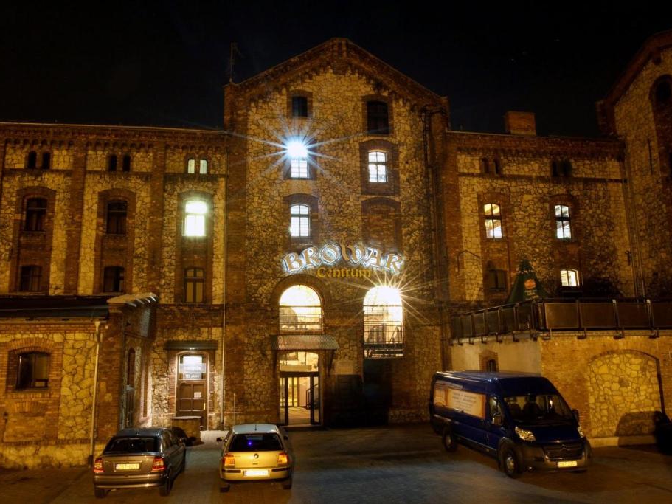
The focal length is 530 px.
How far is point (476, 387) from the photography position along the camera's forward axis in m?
15.4

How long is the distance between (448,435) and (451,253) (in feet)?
31.3

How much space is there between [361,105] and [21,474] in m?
19.9

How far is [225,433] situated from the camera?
2061 centimetres

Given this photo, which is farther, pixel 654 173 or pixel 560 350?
pixel 654 173

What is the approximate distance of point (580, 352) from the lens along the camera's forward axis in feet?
58.8

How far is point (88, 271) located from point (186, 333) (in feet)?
15.9

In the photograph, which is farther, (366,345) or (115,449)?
(366,345)

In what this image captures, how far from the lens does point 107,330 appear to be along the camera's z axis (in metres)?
16.8

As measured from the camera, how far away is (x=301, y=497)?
12391 millimetres

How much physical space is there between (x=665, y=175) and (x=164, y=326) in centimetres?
2280

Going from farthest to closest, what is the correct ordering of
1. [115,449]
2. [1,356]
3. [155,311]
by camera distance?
[155,311] → [1,356] → [115,449]

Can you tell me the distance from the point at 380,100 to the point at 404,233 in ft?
21.8

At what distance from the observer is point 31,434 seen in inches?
628

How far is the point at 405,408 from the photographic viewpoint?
22951mm

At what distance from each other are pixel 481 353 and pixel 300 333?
755 centimetres

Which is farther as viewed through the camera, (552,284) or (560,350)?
(552,284)

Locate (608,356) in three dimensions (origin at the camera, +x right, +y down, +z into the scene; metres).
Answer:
(9.41, 3.61, 18.41)

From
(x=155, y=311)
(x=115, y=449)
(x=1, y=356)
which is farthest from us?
(x=155, y=311)

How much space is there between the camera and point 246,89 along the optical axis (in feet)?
79.7

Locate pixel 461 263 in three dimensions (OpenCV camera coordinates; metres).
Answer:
(5.77, 0.51, 24.42)

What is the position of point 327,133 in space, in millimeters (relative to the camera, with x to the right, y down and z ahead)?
(-419, -5571, 24715)

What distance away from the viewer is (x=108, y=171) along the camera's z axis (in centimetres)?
2284
